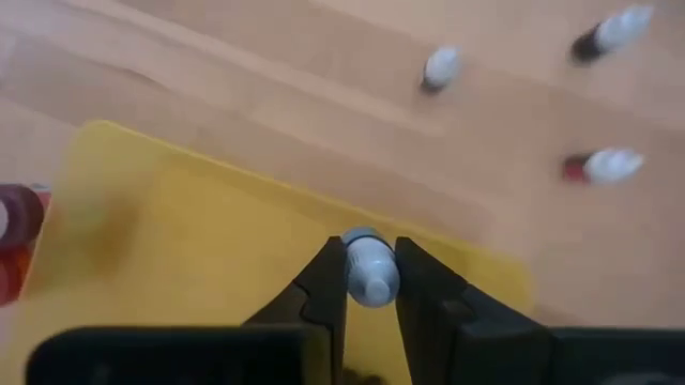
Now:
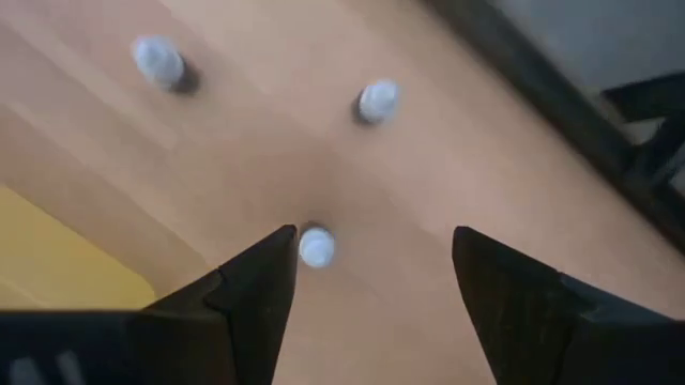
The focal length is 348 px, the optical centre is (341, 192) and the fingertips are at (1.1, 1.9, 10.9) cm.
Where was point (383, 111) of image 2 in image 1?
[624, 37]
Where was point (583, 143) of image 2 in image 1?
out of view
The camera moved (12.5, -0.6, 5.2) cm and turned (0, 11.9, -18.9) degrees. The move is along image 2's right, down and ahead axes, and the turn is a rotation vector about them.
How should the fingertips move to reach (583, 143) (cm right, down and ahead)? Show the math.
In image 1: out of view, so can't triangulate
Estimated depth ≈ 20.9 cm
Right of the camera ≈ 14.8 cm
Down from the camera ≈ -3.0 cm
From the fingertips = (right, down, depth) − fingertips = (14.8, -3.0, 20.9) − (1.1, 1.9, 10.9) = (13.7, -4.9, 10.0) cm
Between the fingers? no
